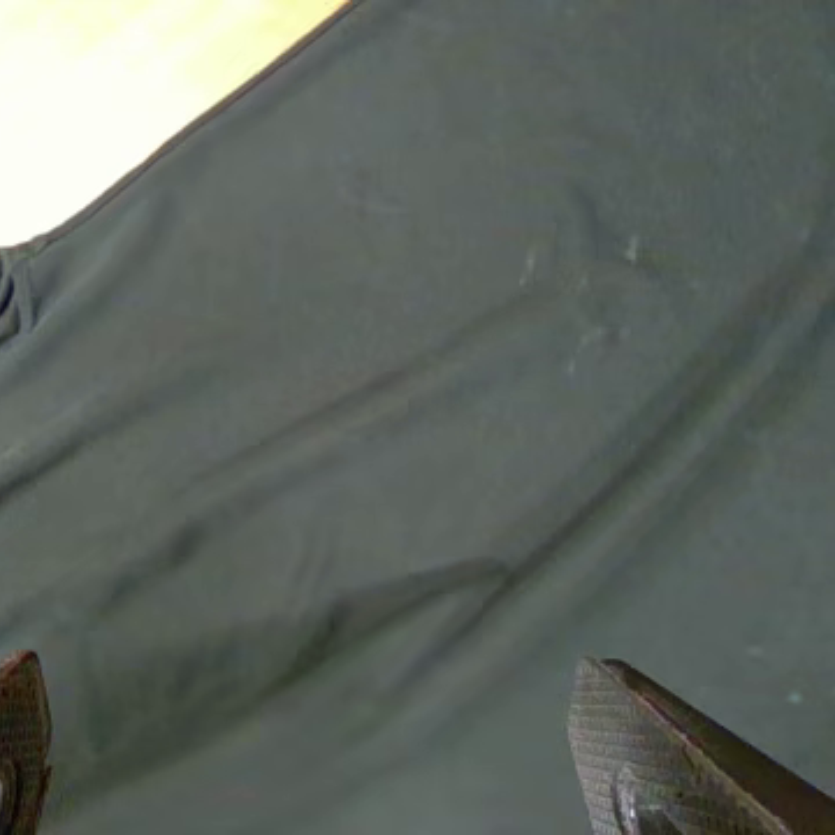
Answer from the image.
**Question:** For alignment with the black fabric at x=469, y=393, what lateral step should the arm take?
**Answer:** 0.058 m to the right.

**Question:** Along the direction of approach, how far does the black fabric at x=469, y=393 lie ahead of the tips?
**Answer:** Approx. 0.216 m.

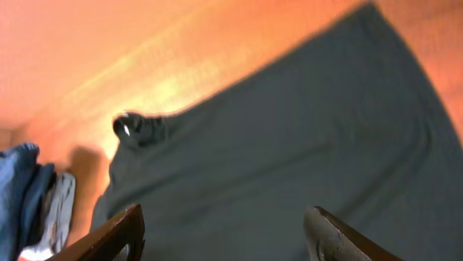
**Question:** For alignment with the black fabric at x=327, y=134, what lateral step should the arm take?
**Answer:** 0.132 m to the right.

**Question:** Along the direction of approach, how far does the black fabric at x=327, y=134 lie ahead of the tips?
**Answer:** Approx. 0.216 m.

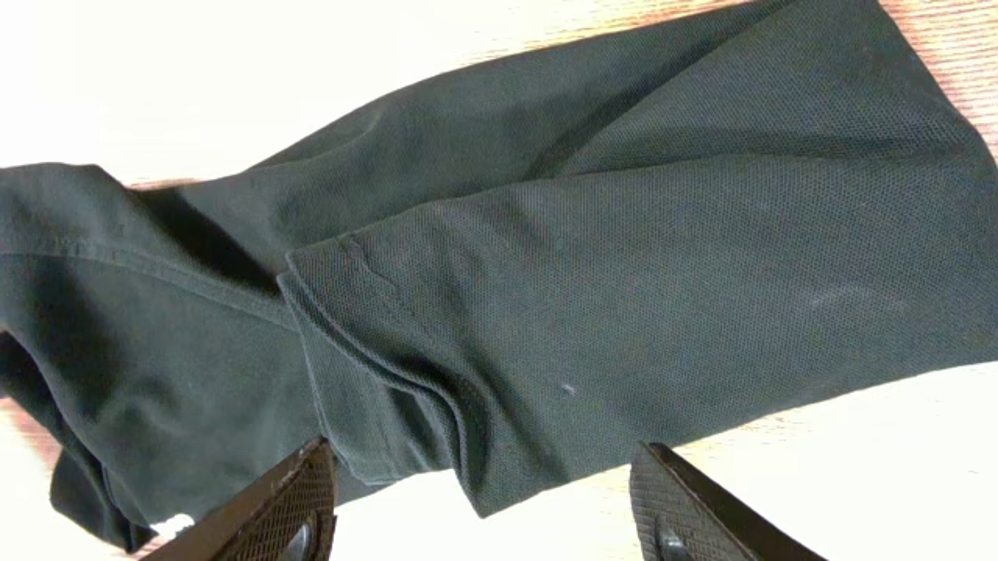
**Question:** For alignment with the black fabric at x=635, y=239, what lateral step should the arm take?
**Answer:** 0.047 m to the right.

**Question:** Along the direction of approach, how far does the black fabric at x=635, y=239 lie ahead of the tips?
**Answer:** Approx. 0.088 m.

